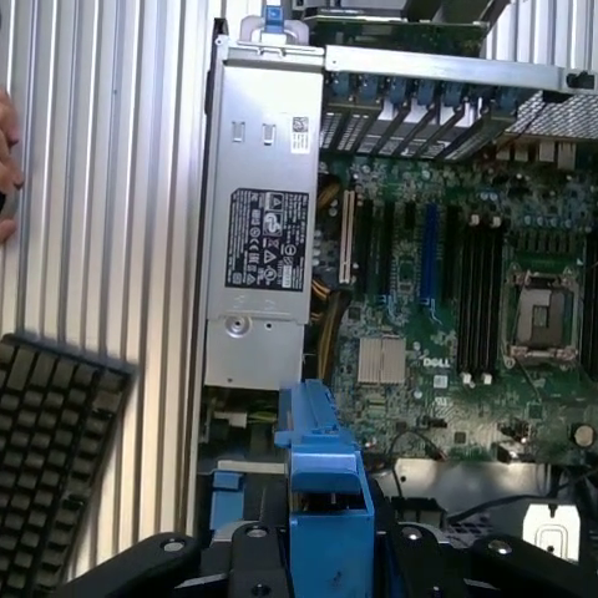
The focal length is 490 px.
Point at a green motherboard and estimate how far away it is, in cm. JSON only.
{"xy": [421, 270], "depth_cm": 47.2}
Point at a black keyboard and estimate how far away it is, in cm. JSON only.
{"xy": [25, 480], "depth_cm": 43.8}
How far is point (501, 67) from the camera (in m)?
0.32
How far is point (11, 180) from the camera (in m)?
0.45
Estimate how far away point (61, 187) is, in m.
0.47
